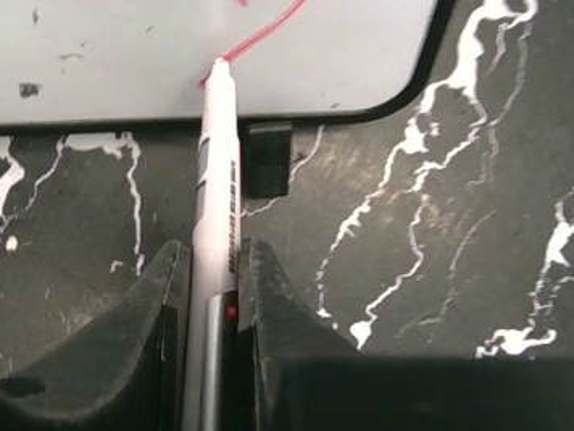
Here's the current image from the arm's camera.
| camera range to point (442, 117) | 25 cm |
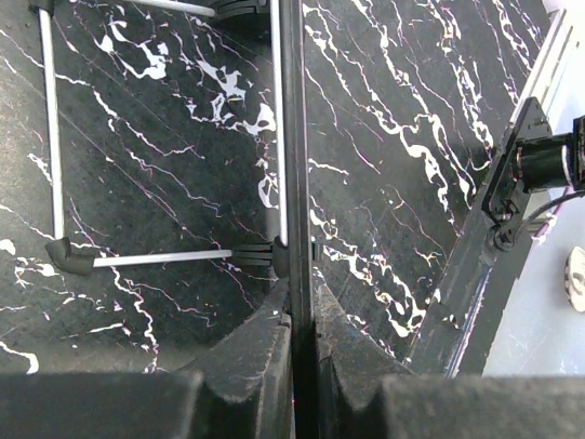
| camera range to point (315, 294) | 12 cm |
